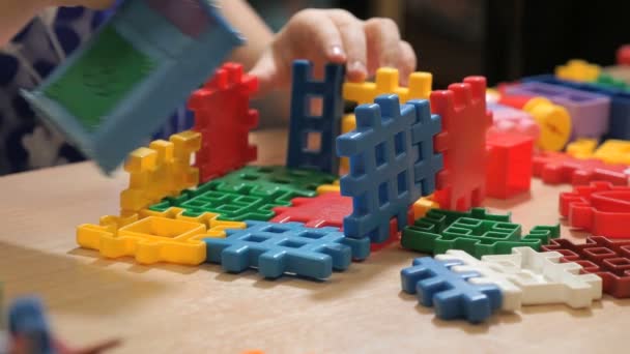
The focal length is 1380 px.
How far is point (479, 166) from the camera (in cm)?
78.0
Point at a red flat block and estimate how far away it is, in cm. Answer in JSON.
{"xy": [462, 143], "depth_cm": 75.9}
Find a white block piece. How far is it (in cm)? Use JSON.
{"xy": [531, 278], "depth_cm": 65.0}
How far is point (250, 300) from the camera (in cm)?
64.2
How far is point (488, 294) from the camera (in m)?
0.626
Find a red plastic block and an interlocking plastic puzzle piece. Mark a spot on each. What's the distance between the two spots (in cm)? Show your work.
Red plastic block: pixel (330, 214), depth: about 74.0 cm
Interlocking plastic puzzle piece: pixel (151, 238), depth: about 70.0 cm
Difference across the image: about 9.2 cm
Depth difference = 74.0 - 70.0 = 4.0 cm
Straight-line distance = sqrt(difference across the image^2 + depth difference^2) = sqrt(9.2^2 + 4.0^2) = 10.0 cm
